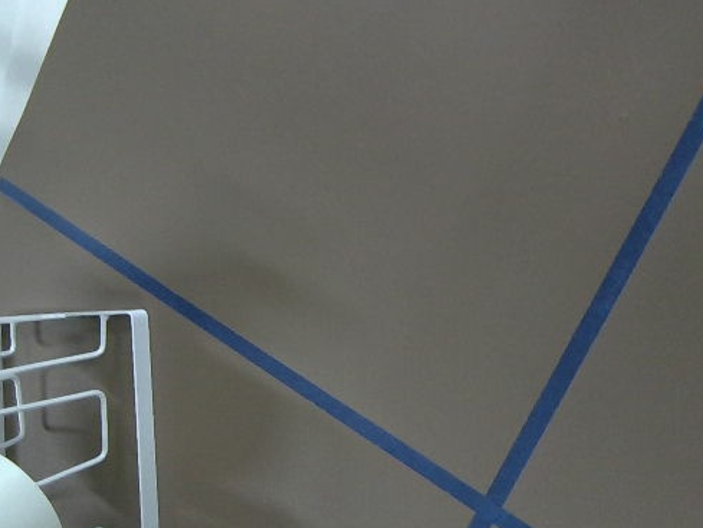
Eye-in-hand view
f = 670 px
### From where this photo was taken, how far away is pixel <623, 246>? Give it in millimeters.
approximately 311 mm

### Pick the nearer of pixel <404, 121> and pixel <20, 404>.
pixel <404, 121>

### From this vantage point, how far off is pixel <587, 89>? Give it in millimeters.
approximately 316 mm

